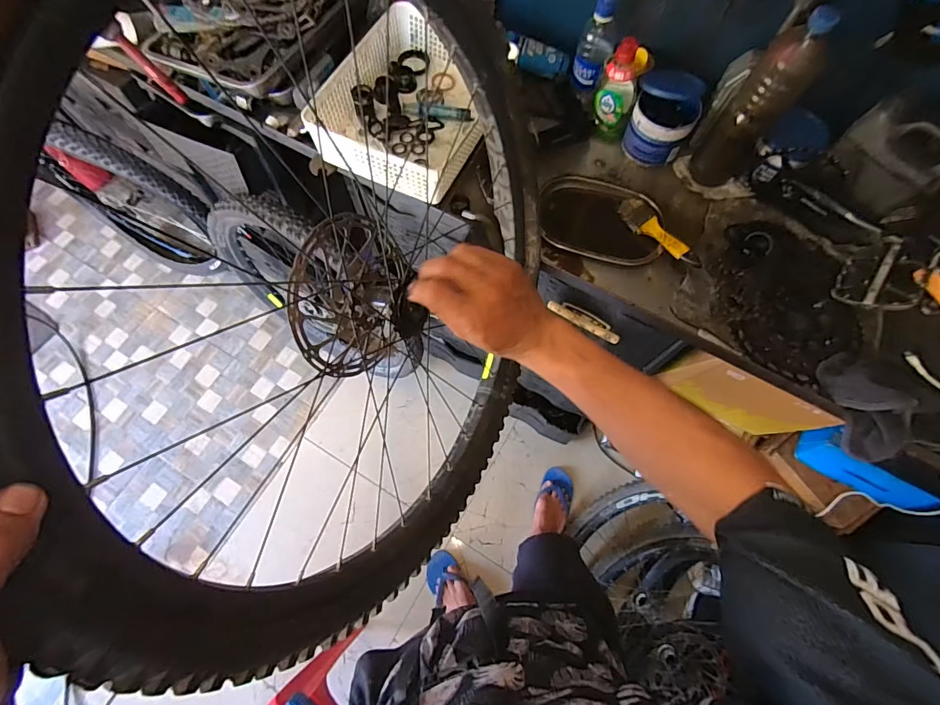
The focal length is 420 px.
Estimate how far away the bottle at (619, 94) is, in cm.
73.0
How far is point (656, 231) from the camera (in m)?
0.67
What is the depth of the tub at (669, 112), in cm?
72.5
